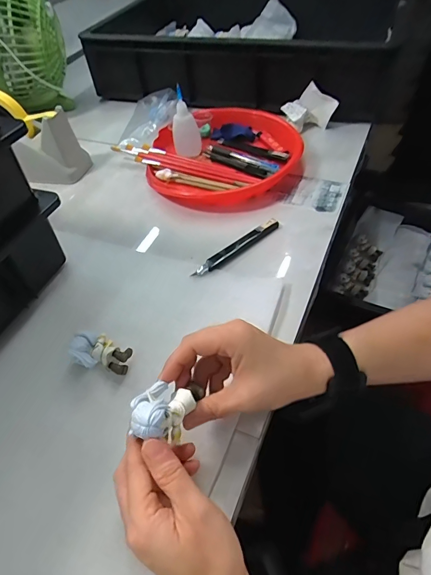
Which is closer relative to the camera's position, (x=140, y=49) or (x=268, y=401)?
(x=268, y=401)

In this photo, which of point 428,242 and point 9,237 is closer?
point 9,237

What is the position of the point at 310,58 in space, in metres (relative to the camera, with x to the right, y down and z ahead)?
(0.162, -0.391, 0.648)

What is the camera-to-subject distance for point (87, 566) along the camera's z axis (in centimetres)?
28.3

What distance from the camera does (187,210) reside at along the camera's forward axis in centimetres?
53.9

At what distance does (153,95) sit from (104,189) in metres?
0.271

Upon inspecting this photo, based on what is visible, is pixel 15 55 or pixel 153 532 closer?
pixel 153 532

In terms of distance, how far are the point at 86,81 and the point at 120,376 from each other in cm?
80.0

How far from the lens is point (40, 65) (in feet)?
2.231

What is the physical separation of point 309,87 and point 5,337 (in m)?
0.600

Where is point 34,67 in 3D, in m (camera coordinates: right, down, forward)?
(-0.326, -0.397, 0.686)

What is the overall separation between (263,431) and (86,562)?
6.55 inches

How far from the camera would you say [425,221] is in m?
0.777

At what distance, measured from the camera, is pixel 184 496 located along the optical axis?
240 millimetres

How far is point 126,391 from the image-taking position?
363 millimetres

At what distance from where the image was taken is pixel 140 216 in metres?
0.550

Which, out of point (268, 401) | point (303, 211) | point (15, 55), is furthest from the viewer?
point (15, 55)

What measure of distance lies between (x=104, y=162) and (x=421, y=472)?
2.227 feet

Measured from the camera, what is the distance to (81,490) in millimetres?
320

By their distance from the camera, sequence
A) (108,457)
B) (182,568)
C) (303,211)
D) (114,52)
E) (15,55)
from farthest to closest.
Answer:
1. (114,52)
2. (15,55)
3. (303,211)
4. (108,457)
5. (182,568)

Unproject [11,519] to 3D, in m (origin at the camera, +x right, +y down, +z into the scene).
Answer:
(-0.166, 0.189, 0.309)

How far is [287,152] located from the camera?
592 millimetres

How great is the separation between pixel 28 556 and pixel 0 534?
0.031 m
